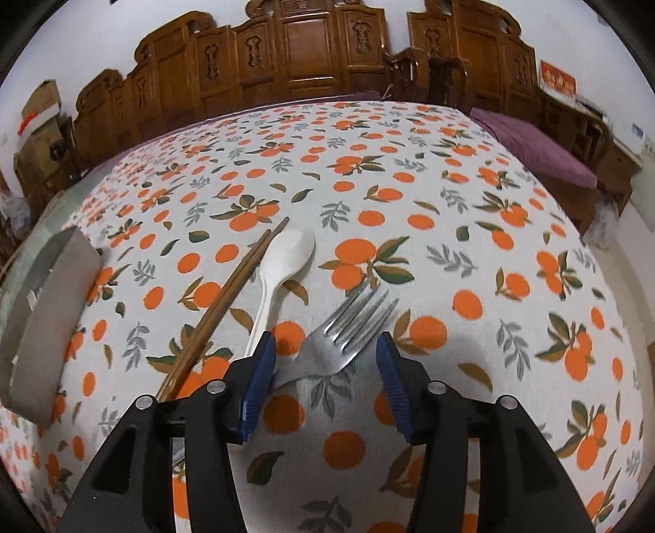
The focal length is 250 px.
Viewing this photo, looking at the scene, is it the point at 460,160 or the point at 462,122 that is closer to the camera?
the point at 460,160

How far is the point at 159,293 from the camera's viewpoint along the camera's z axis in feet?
0.537

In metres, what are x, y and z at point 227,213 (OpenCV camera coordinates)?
(-0.091, -0.058, 0.214)

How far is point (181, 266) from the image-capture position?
7.03 inches

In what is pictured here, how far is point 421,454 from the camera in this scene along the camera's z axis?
0.090 m

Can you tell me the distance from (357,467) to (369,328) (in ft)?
0.243

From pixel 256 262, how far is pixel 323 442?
122mm

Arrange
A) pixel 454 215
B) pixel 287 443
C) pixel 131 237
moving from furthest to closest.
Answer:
pixel 131 237 → pixel 454 215 → pixel 287 443

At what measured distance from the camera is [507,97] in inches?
29.06

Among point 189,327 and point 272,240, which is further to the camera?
point 272,240

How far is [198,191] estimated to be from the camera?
0.250m

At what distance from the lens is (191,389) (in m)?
0.119

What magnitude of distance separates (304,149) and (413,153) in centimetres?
13.2

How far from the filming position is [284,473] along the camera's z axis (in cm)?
9.0

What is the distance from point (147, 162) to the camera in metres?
0.380

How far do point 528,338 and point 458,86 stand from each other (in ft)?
2.187

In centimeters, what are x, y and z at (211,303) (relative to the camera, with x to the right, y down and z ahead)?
(-7.6, 1.8, 15.4)
